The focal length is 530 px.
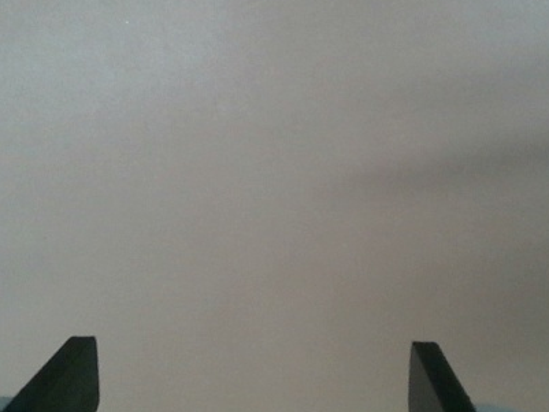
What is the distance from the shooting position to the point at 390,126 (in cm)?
57.4

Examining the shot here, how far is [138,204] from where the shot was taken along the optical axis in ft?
2.004

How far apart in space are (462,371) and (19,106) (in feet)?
1.963

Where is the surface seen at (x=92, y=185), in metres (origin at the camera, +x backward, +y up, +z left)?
(-0.608, 0.024, 0.207)

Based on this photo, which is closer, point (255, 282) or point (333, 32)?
point (333, 32)

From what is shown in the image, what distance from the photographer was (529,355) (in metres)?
0.634

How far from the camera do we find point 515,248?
60.2 centimetres

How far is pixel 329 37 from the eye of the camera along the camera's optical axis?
55.3cm

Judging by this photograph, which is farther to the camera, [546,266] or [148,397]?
[148,397]

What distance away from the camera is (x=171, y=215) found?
612mm

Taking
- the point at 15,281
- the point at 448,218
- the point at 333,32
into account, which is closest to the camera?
the point at 333,32

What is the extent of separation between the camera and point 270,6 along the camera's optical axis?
0.547 meters

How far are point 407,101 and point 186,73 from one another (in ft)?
0.791

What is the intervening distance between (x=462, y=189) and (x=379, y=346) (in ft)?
0.692

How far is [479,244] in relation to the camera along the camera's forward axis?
60.2 centimetres

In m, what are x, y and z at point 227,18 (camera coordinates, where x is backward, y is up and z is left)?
(-0.553, 0.199, 0.049)

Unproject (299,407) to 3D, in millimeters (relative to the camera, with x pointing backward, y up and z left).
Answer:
(-668, -247, -31)

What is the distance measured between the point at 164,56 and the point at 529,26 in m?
0.389

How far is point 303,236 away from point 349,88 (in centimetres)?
17.4

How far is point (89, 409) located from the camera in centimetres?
15.2

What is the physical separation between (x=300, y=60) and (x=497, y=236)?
11.72 inches

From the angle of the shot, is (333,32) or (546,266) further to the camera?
(546,266)

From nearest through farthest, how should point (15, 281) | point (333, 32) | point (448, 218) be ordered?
1. point (333, 32)
2. point (448, 218)
3. point (15, 281)
